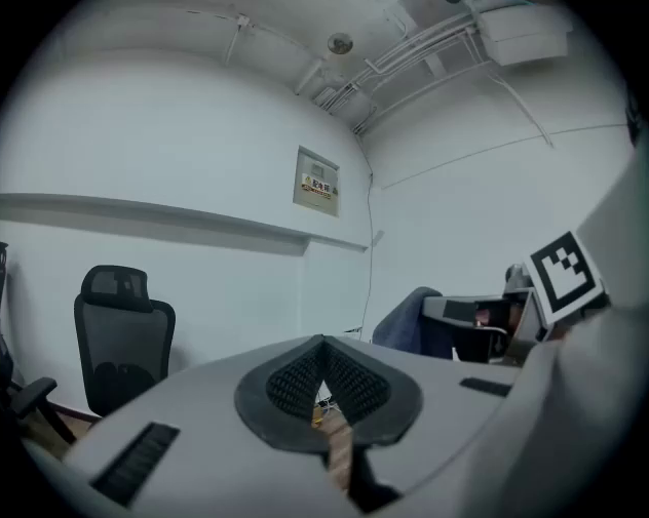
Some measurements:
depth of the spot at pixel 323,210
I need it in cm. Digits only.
128.8

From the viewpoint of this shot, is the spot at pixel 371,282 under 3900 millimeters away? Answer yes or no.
yes

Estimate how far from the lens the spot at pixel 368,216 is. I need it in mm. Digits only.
1612

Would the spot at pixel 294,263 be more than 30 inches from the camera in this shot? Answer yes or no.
yes

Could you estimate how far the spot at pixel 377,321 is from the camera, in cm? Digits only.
146.7

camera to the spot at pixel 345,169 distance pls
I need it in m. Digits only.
1.470

